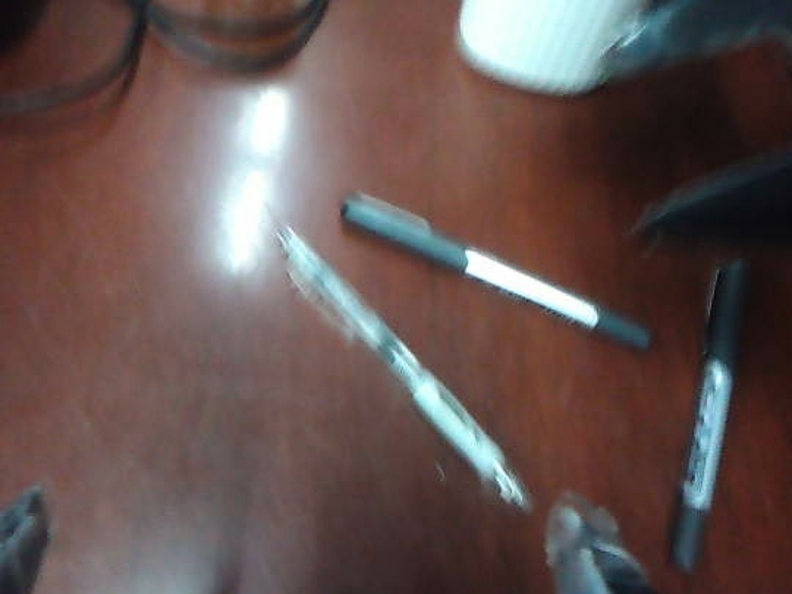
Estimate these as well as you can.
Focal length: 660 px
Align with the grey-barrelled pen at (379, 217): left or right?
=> right
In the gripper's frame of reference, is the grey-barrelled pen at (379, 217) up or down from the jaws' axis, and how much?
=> 1.7 inches down
